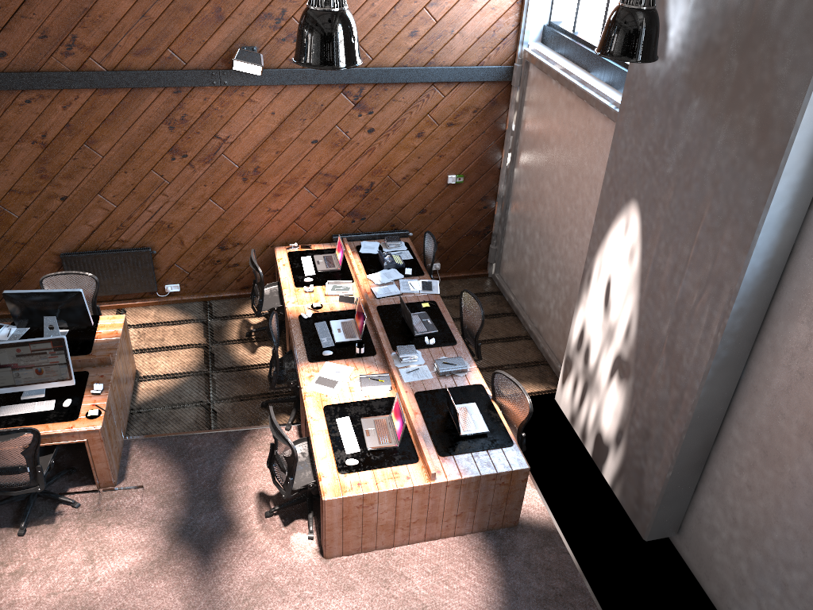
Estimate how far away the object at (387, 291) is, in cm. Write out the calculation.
Opposite edges: (372, 293), (398, 287)
True size ≈ 29.8 cm
Size in the image = sqrt((398 - 372)^2 + (293 - 287)^2) = 27 px
Focal length ≈ 700 px
Depth = focal length * true size / size in the image = 700 * 29.8 / 27 = 772.6 cm
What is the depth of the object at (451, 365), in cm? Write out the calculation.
Opposite edges: (434, 366), (468, 365)
True size ≈ 34.1 cm
Size in the image = sqrt((468 - 434)^2 + (366 - 365)^2) = 34 px
Depth = focal length * true size / size in the image = 700 * 34.1 / 34 = 702.1 cm
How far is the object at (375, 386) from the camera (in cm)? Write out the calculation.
Opposite edges: (359, 385), (391, 385)
True size ≈ 29.8 cm
Size in the image = 391 - 359 = 32 px
Depth = focal length * true size / size in the image = 700 * 29.8 / 32 = 651.9 cm
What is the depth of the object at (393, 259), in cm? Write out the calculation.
Opposite edges: (379, 260), (403, 260)
True size ≈ 29.1 cm
Size in the image = 403 - 379 = 24 px
Depth = focal length * true size / size in the image = 700 * 29.1 / 24 = 848.8 cm
